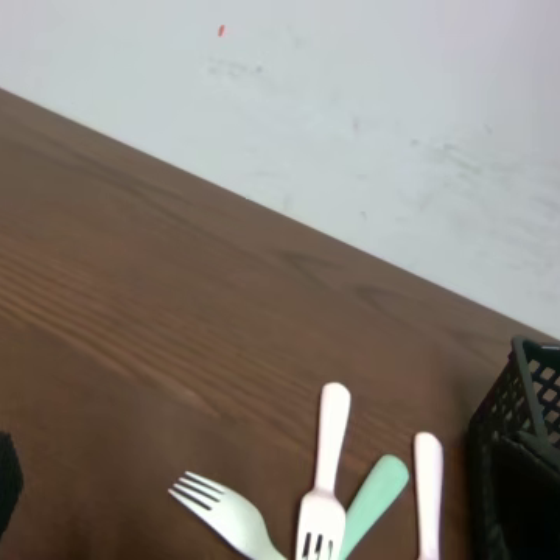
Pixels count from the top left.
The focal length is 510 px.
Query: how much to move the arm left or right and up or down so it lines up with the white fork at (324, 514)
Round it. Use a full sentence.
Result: In its own frame, the gripper should go toward the white fork at (324, 514) by 4 cm to the right and 18 cm down.
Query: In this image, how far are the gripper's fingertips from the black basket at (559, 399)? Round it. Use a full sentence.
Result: Right now, the black basket is 37 cm from the gripper tips.
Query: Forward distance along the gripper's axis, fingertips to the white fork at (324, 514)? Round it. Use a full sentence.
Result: The approach depth from the fingertips to the white fork at (324, 514) is about 14 cm.
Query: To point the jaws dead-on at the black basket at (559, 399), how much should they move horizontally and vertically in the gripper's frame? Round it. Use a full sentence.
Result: The in-plane displacement from the gripper axis to the black basket at (559, 399) amounts to 23 cm to the right and 17 cm down.
